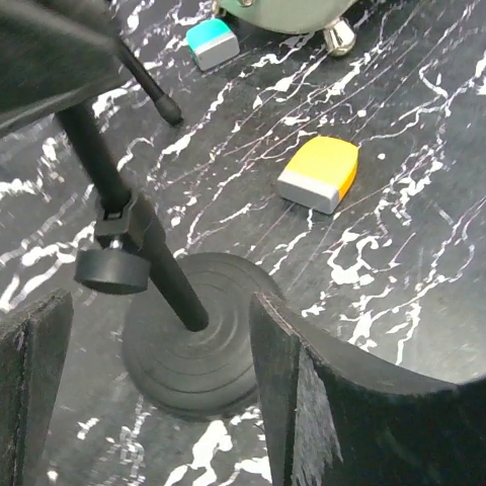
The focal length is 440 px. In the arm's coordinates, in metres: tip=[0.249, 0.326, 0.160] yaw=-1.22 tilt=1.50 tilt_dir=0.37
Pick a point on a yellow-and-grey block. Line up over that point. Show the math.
Yellow-and-grey block: pixel (315, 179)
Spot straight below the gripper: (249, 409)
Error right in the picture ~ 0.067 m
Error up in the picture ~ 0.142 m
Picture right, in the arm's axes = (cos(yaw), sin(yaw)) = (cos(-1.22), sin(-1.22)) = (0.344, -0.939)
Picture up, in the arm's axes = (-sin(yaw), cos(yaw)) = (0.939, 0.344)
Move = error right * picture right + error up * picture up = 0.067 * (0.344, -0.939) + 0.142 * (0.939, 0.344) = (0.156, -0.014) m
Target = tip + move = (0.249, 0.326) + (0.156, -0.014) = (0.405, 0.312) m
Length of the move = sqrt(0.156**2 + (-0.014)**2) = 0.157 m
Already lined up (within 0.02 m)? 0.157 >= 0.02, so no
